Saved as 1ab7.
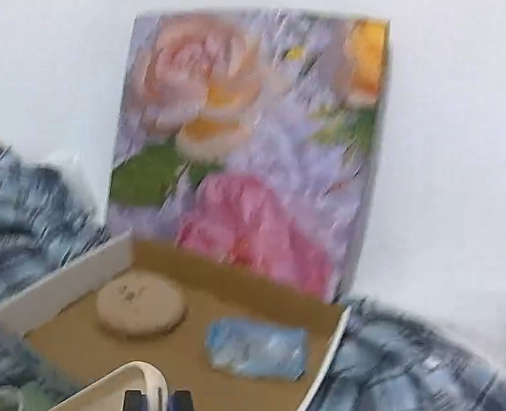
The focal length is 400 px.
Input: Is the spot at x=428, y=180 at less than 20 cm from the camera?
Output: No.
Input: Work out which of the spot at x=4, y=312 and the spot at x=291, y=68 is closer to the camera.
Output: spot at x=4, y=312
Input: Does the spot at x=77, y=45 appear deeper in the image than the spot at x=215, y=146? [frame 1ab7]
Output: Yes.
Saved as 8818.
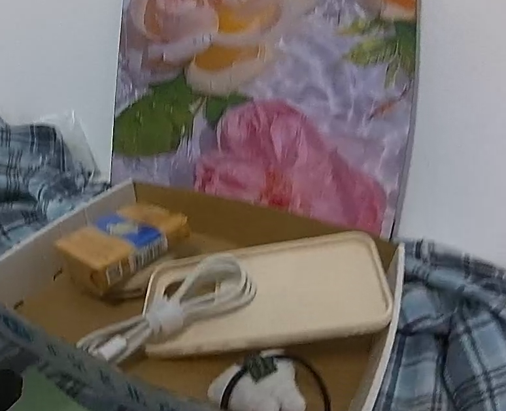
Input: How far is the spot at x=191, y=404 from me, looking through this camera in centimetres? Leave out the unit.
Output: 14.8
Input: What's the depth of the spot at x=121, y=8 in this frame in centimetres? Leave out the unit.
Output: 42.5
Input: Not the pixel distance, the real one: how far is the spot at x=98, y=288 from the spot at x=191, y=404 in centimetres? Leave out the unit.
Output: 12.0
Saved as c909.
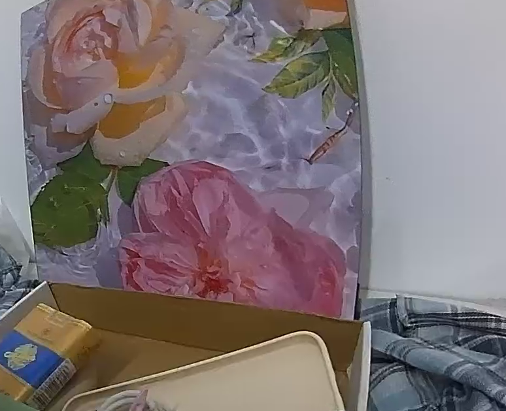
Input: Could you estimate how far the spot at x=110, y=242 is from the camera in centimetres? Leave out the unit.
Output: 31.4
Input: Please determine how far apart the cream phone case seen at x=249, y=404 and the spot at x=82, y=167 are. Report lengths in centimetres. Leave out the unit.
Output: 24.2
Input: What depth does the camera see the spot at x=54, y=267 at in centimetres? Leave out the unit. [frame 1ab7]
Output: 40.1
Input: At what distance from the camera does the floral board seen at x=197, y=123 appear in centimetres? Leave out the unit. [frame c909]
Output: 27.9
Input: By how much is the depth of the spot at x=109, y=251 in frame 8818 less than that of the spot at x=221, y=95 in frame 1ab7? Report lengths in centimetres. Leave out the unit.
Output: 17.1
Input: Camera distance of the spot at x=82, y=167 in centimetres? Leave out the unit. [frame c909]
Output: 31.8
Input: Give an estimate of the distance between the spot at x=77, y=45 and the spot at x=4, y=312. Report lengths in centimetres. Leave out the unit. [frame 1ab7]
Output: 40.6
